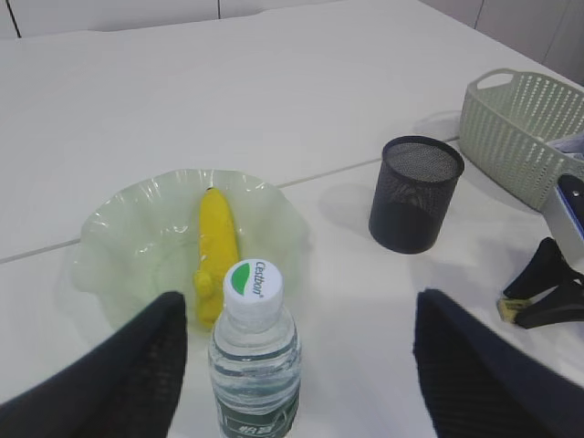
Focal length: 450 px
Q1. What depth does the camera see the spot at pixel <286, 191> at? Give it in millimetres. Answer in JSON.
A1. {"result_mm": 570}

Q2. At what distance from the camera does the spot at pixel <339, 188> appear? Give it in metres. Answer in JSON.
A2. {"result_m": 0.580}

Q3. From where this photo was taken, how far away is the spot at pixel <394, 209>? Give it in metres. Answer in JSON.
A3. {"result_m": 0.468}

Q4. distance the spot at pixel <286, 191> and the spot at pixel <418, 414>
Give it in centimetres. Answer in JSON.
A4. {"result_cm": 29.8}

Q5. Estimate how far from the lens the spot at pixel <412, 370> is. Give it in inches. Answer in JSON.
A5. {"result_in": 15.6}

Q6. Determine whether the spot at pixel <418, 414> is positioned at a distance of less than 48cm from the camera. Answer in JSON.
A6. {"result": true}

